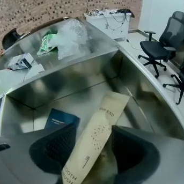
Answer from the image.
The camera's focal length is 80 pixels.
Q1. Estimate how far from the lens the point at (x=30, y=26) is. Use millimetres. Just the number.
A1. 1244

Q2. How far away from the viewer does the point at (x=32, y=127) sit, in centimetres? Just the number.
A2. 15.0

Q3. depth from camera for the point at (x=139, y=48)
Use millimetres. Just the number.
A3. 1672

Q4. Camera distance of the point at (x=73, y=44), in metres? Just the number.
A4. 0.226

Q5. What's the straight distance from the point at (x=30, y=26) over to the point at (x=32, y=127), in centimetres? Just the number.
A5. 230.9

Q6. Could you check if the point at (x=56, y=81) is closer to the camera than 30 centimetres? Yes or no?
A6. Yes

